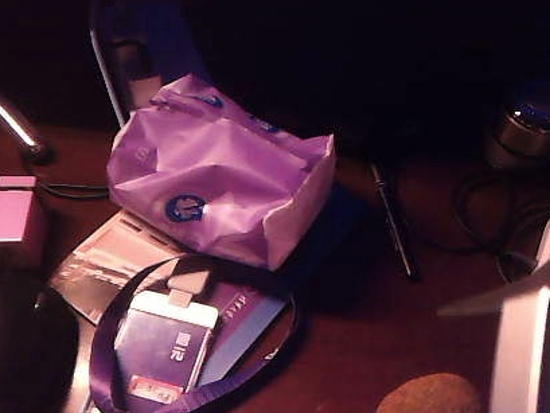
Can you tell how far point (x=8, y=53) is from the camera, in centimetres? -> Point (x=8, y=53) sits about 59.7 cm away.
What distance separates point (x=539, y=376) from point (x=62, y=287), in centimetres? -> That's roughly 33.7 cm.
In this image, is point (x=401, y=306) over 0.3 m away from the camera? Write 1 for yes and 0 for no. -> 1
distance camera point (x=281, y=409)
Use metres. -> The camera is 0.407 m from point (x=281, y=409).
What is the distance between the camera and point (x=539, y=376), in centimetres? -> I'd say 21.4 cm.
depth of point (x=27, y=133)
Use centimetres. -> 52.1 cm from the camera.
